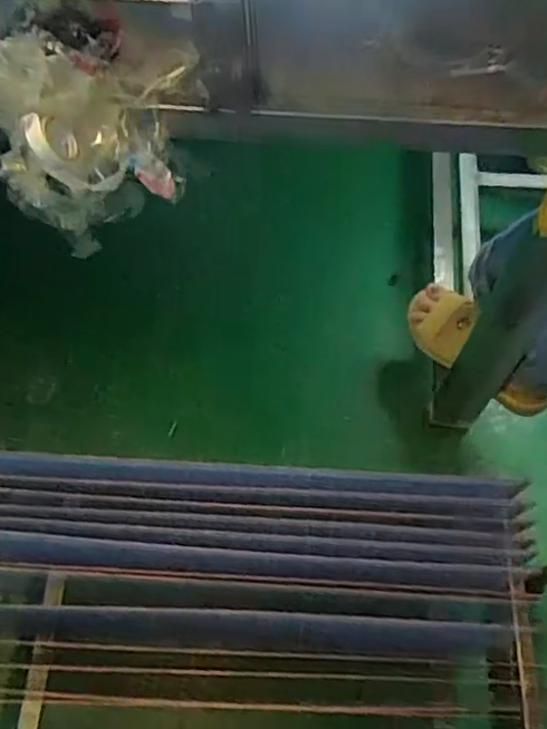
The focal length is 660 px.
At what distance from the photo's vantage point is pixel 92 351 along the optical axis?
1060 millimetres

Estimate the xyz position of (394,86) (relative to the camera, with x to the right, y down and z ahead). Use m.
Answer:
(0.082, -0.188, 0.444)

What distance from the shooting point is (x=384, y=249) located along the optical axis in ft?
3.353

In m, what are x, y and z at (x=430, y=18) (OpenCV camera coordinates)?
(0.092, -0.203, 0.386)

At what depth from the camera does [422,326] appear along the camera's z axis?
93.9 centimetres

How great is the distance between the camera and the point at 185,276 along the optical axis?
1.023 metres

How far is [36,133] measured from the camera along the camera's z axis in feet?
1.381

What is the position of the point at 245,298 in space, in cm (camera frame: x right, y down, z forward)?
(-4.6, -10.6, 105.1)

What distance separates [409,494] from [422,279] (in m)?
0.513

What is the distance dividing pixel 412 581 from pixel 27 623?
342 millimetres

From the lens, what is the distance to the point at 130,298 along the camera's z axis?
3.388 feet

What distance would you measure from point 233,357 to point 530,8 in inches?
30.53

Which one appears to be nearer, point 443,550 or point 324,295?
point 443,550

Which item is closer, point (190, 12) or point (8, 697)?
point (190, 12)

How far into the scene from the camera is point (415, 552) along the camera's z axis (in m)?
0.605

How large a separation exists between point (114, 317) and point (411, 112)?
686 mm

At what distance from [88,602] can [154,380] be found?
540mm

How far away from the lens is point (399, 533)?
612mm

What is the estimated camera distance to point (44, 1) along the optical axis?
396mm

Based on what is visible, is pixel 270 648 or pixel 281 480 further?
pixel 281 480

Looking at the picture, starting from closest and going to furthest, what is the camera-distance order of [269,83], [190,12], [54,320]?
[190,12]
[269,83]
[54,320]

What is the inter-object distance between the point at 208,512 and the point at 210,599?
78 millimetres

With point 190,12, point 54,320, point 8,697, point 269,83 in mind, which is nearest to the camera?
point 190,12
